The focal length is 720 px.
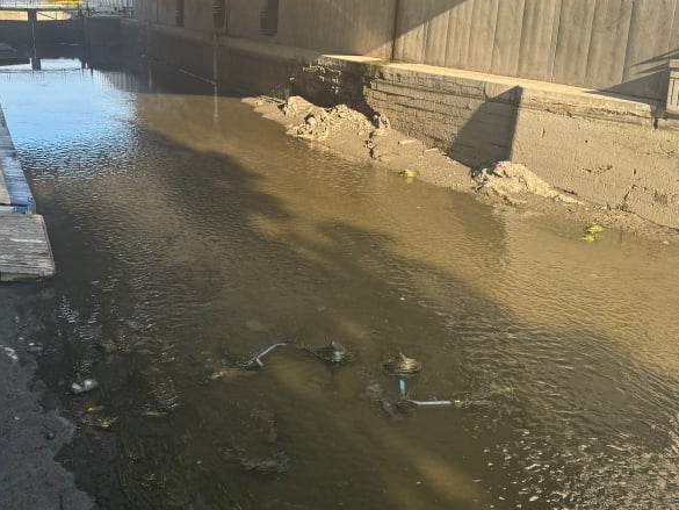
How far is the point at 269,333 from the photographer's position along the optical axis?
7.09 meters

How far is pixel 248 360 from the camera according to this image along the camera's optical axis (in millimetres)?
6546

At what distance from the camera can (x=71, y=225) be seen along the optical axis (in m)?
9.81

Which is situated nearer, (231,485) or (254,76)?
(231,485)

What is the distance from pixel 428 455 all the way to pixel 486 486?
466mm

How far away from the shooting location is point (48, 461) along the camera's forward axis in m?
4.95

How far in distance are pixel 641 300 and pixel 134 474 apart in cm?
605

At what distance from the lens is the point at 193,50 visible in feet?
100

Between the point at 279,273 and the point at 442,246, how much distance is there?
8.24 ft

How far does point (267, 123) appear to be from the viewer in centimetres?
1844

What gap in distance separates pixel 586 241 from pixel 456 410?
202 inches

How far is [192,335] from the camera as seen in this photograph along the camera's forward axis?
695 centimetres

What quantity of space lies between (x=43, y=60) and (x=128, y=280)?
30.6 metres

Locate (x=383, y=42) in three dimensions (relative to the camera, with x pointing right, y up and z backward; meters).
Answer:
(1.05, 5.20, -17.67)

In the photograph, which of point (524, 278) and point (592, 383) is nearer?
point (592, 383)

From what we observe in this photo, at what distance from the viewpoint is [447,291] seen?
8.48m

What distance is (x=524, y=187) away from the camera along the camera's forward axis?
486 inches

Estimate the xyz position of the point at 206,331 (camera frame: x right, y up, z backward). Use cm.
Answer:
(-132, -76, -703)

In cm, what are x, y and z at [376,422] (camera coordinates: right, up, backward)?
(28, -133, -585)

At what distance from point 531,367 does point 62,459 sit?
4.15m

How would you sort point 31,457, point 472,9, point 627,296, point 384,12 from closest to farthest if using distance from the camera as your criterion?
point 31,457 < point 627,296 < point 472,9 < point 384,12

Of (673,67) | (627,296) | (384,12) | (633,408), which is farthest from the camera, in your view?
(384,12)
